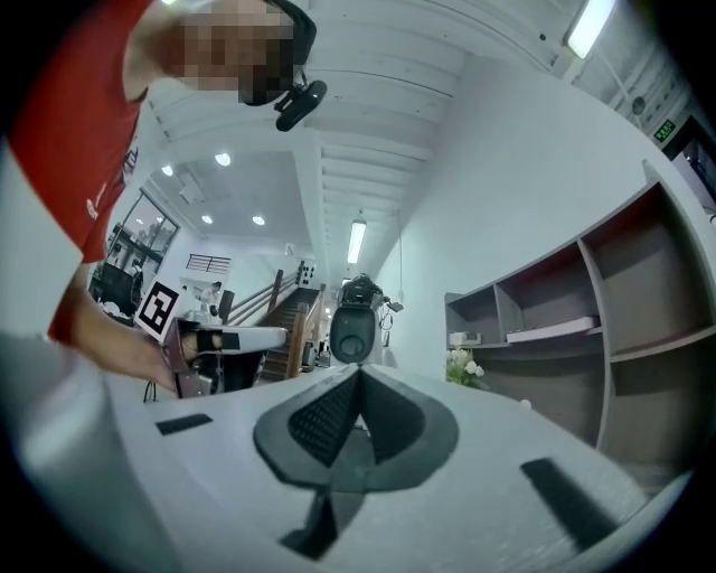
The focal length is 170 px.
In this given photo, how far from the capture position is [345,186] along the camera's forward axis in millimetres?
2065

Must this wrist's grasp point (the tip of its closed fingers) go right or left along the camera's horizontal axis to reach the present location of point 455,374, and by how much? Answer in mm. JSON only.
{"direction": "right", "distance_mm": 376}

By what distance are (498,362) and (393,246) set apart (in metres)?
2.201

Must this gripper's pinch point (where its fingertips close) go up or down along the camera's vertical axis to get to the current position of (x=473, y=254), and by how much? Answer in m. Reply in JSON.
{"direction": "up", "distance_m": 0.204}

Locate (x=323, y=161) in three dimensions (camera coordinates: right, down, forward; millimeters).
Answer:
(-416, -1433, 1728)

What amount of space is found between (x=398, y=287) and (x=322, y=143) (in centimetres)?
177.0

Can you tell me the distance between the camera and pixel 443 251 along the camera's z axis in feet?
3.694

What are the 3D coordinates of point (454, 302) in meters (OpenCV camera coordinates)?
(0.461, 0.098, 0.743)

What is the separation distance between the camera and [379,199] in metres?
2.230

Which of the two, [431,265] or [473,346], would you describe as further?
[431,265]

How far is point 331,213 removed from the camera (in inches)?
101.01

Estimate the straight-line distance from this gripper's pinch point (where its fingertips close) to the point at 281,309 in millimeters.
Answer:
4994

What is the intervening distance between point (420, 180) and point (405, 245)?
2.540ft

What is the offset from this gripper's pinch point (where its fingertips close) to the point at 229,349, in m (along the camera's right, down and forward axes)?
(-0.137, 0.022, 0.047)

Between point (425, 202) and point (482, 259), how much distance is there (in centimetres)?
101.9

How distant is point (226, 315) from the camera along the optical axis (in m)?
2.451

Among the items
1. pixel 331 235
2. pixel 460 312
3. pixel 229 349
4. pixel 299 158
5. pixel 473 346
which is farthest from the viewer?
pixel 331 235

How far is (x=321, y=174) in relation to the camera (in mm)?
1830

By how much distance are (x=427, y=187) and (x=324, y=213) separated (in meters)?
1.672

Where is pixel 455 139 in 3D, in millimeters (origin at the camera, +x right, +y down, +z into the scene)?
(743, -1097, 950)

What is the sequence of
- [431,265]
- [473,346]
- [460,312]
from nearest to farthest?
[473,346] → [460,312] → [431,265]

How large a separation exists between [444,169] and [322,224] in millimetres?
1959

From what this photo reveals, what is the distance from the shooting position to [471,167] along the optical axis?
815mm

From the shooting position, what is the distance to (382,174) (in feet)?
6.025

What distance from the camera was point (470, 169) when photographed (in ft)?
2.703

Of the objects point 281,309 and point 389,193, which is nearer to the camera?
point 389,193
